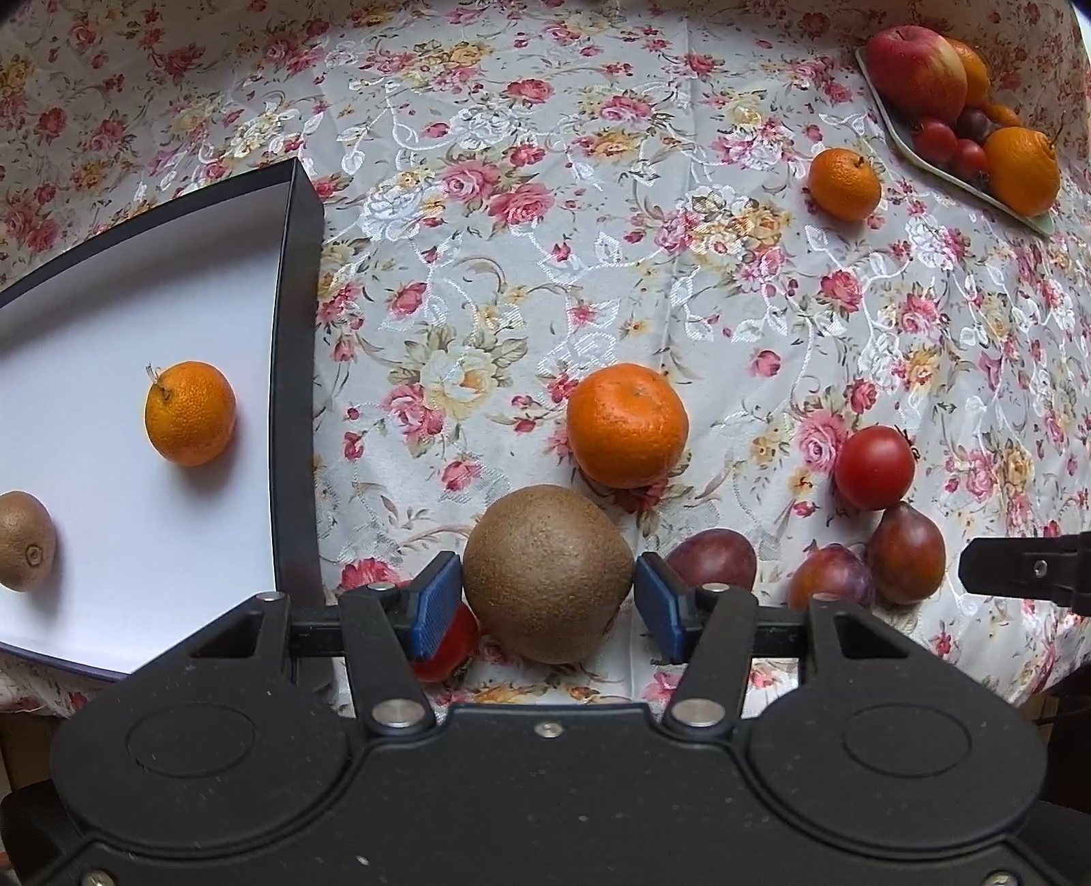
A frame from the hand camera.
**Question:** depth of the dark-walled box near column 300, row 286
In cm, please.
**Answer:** Roughly 18.3 centimetres.

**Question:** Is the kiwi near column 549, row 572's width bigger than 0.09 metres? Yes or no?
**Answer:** No.

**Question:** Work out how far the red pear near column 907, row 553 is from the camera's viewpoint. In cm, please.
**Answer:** Roughly 16.2 centimetres.

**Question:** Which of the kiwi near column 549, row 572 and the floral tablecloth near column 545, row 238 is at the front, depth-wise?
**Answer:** The kiwi.

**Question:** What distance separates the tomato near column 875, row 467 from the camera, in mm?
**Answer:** Roughly 170 millimetres.

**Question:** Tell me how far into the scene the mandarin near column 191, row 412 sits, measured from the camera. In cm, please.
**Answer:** Roughly 16.1 centimetres.

